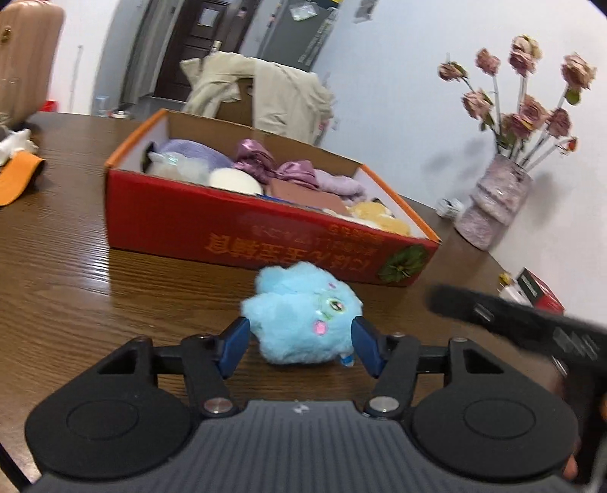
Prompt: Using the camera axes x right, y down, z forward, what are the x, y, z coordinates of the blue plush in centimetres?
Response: (-0.2, 3.9, 17.8)

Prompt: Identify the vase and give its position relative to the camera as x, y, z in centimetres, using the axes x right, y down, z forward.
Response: (47.0, -13.9, 54.5)

